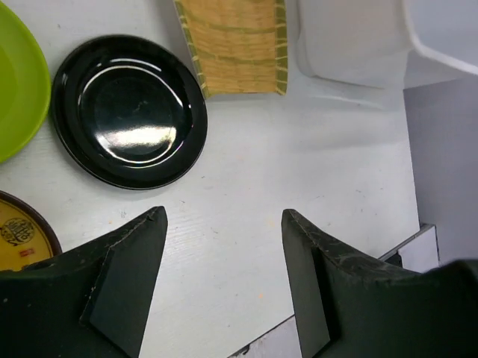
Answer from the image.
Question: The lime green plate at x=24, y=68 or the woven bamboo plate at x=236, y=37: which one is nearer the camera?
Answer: The closer one is the lime green plate.

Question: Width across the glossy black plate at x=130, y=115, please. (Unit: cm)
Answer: 14.7 centimeters wide.

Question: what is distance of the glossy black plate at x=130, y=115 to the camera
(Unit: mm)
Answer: Depth: 293 millimeters.

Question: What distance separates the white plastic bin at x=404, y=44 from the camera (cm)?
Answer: Around 30.7 centimeters.

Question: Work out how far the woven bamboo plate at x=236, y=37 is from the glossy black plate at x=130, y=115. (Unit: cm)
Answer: Close to 16.8 centimeters.

